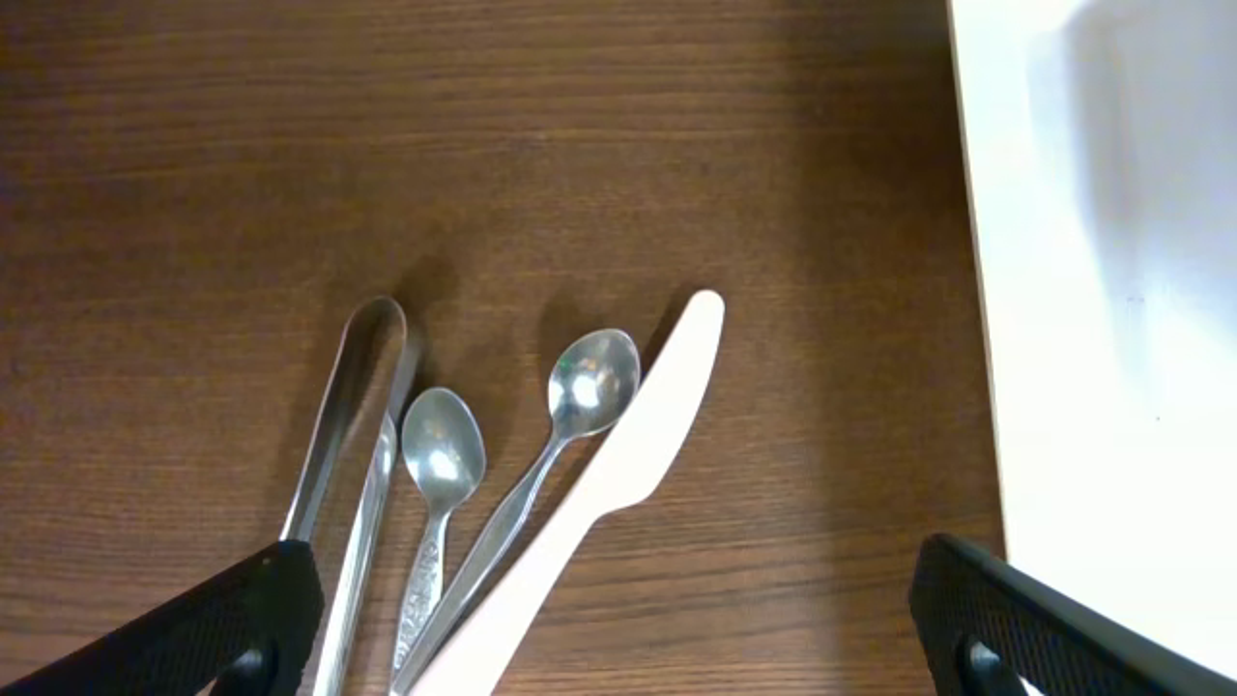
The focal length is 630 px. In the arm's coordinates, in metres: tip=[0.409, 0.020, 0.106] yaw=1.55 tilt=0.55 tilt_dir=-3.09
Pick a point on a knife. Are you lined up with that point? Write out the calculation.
Knife: at (629, 464)
Where the gripper would land: (631, 484)
Error right in the picture ≈ -0.001 m
Error up in the picture ≈ 0.006 m
Picture right, in the arm's axes = (cos(yaw), sin(yaw)) = (cos(1.55), sin(1.55)) = (0.021, 1.000)
Picture up, in the arm's axes = (-sin(yaw), cos(yaw)) = (-1.000, 0.021)
Move = error right · picture right + error up · picture up = -0.001 · (0.021, 1.000) + 0.006 · (-1.000, 0.021) = (-0.006, -0.001) m
Goal = tip + move = (0.409, 0.020) + (-0.006, -0.001) = (0.403, 0.019) m
Length of the move = √((-0.006)² + (-0.001)²) = 0.006 m
Lined up (within 0.02 m)? 0.006 < 0.02, so yes
